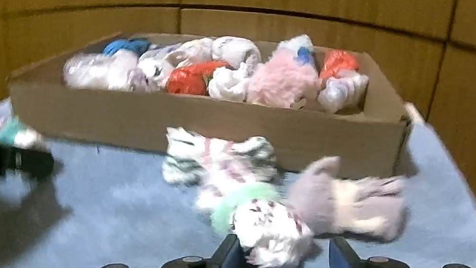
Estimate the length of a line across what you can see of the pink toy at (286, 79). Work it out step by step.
Physical size: about 5.5 cm
Opposite edges: (254, 73), (318, 85)
Apparent size = sqrt((318 - 254)^2 + (85 - 73)^2) = 65 px
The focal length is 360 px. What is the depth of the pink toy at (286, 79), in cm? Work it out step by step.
Depth = focal length * physical size / apparent size = 360 * 5.5 / 65 = 30.5 cm
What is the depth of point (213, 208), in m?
0.180
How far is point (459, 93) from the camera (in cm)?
41.8
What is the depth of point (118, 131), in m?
0.237
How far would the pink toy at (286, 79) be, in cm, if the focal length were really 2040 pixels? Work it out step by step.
Depth = focal length * physical size / apparent size = 2040 * 5.5 / 65 = 172.6 cm
